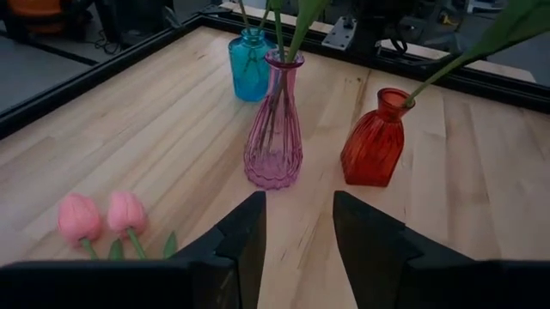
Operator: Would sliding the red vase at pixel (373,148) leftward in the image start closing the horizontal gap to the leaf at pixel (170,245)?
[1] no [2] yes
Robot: [2] yes
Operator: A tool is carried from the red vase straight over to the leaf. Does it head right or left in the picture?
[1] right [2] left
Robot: [2] left
